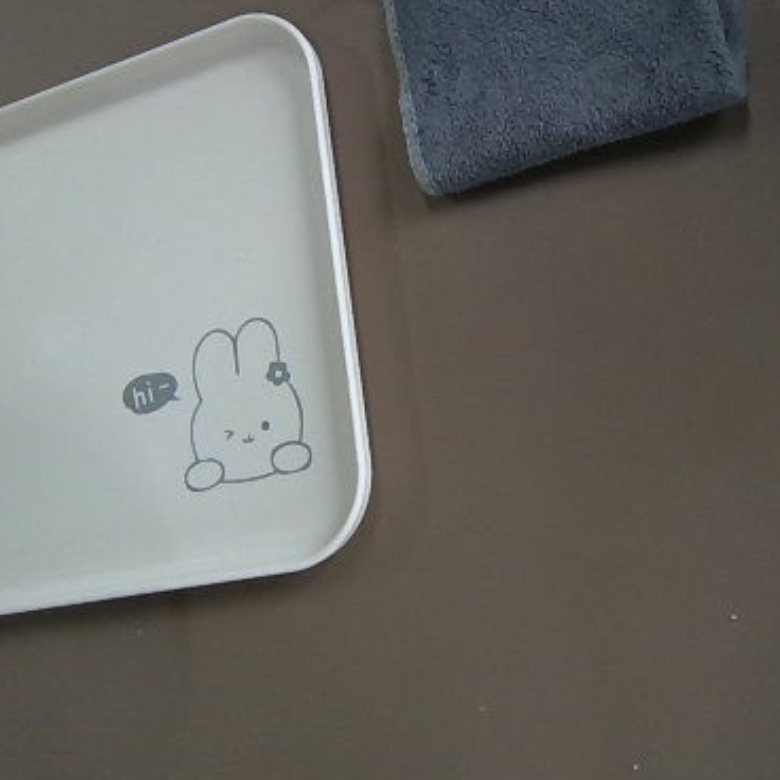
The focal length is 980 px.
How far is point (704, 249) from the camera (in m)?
0.329
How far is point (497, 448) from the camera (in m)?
0.348
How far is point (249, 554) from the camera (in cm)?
37.9
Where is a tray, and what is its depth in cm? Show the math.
Pixel: (109, 403)
Edge pixels: (53, 90), (119, 594)
Apparent size = √((119 - 53)² + (594 - 90)²) = 508 px
Physical size ≈ 22.3 cm
Depth = focal length × physical size / apparent size = 980 × 22.3 / 508 = 43.0 cm
